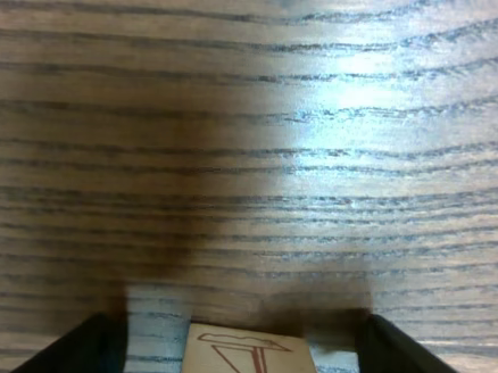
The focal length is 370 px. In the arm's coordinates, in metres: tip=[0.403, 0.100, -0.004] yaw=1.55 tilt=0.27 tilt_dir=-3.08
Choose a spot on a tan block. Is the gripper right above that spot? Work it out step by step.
Tan block: pixel (248, 370)
Spot straight below the gripper: (224, 336)
Gap right in the image ≈ 0.006 m
Gap up in the image ≈ 0.000 m
Image right, in the arm's axes = (cos(yaw), sin(yaw)) = (cos(1.55), sin(1.55)) = (0.021, 1.000)
Image up, in the arm's axes = (-sin(yaw), cos(yaw)) = (-1.000, 0.021)
Move = gap right * image right + gap up * image up = 0.006 * (0.021, 1.000) + 0.000 * (-1.000, 0.021) = (0.000, 0.006) m
New position = tip + move = (0.403, 0.100) + (0.000, 0.006) = (0.403, 0.106) m
Distance to move = sqrt(0.000^2 + 0.006^2) = 0.006 m
Lined up (within 0.02 m)? 0.006 < 0.02, so yes
